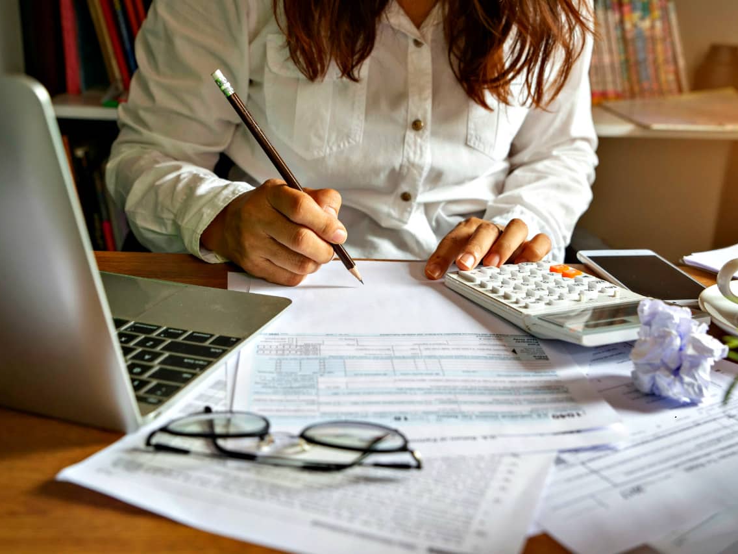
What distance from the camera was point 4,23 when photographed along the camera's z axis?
149cm

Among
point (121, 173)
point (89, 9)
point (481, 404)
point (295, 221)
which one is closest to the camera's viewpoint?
point (481, 404)

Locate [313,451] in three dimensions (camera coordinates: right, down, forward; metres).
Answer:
(-0.04, 0.11, 0.46)

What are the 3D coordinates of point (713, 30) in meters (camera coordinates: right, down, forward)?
(0.90, -0.64, 1.88)

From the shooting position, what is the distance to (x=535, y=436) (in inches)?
19.5

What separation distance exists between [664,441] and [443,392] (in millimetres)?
159

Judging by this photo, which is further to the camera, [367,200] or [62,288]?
[367,200]

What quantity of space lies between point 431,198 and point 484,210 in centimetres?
11

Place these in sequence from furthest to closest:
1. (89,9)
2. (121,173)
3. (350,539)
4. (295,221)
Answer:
1. (89,9)
2. (121,173)
3. (295,221)
4. (350,539)

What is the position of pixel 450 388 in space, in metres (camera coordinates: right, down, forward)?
(0.06, 0.09, 0.55)

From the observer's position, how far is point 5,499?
426mm

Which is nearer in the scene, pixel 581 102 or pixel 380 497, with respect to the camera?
pixel 380 497

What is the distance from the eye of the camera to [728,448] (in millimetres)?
492

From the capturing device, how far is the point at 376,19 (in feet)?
3.26

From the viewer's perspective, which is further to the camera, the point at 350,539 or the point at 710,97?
the point at 710,97

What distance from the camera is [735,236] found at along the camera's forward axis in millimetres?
2111

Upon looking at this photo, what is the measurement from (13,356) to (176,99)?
2.08 ft

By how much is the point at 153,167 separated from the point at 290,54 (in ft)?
0.79

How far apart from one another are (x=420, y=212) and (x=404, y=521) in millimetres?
745

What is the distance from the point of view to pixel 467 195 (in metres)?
1.12

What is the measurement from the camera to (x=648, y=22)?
5.43 feet

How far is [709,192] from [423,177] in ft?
3.51

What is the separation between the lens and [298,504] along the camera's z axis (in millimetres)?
417
